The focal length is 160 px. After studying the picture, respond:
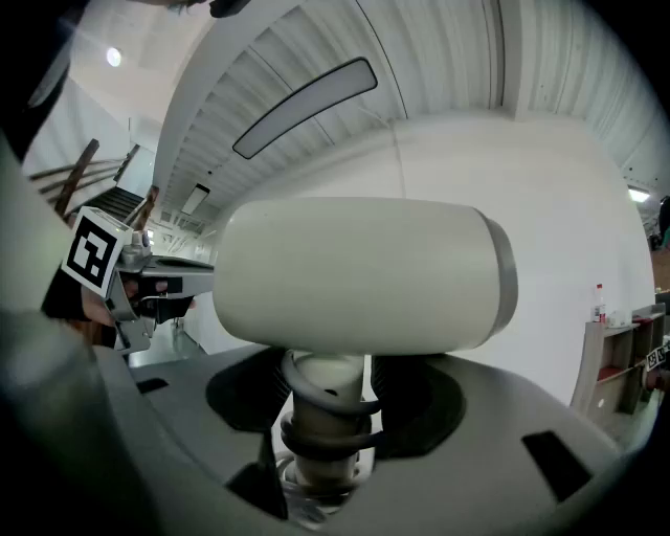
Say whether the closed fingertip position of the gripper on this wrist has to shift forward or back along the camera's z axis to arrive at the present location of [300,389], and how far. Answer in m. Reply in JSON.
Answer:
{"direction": "back", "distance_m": 0.045}

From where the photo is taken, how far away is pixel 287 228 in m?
0.055

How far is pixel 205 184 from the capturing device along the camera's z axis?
1745mm

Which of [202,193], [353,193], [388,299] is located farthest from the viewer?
[202,193]

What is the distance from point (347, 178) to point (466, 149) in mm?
815

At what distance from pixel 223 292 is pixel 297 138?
1742 millimetres

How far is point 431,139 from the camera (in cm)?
79.0

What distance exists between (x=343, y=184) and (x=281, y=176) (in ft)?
3.117

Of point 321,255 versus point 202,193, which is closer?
point 321,255

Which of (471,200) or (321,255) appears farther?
(471,200)

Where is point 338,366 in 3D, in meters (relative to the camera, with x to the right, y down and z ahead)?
(0.001, 0.047, 0.067)

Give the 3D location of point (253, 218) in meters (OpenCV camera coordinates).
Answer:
(-0.034, -0.019, 0.059)

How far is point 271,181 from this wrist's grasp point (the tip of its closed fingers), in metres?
2.041

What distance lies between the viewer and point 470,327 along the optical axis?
0.158 feet

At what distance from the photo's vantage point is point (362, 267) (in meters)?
0.050

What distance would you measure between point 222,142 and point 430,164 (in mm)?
1892

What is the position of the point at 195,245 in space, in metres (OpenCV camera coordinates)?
(-3.034, -0.436, 2.721)

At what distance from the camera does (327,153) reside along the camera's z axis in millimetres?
1279

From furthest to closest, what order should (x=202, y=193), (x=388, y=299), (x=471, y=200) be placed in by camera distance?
(x=202, y=193)
(x=471, y=200)
(x=388, y=299)

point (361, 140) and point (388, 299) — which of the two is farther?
point (361, 140)

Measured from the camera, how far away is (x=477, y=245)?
4.8cm

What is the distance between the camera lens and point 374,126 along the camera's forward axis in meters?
1.066

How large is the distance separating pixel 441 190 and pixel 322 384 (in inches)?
38.40

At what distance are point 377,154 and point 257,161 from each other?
135.5cm

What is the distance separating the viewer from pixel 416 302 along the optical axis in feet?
0.157

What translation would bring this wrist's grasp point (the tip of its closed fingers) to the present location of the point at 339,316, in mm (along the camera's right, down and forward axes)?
(8, -36, -55)

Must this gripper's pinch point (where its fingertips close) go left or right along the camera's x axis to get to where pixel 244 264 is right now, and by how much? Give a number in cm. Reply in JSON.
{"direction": "left", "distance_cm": 2.7}
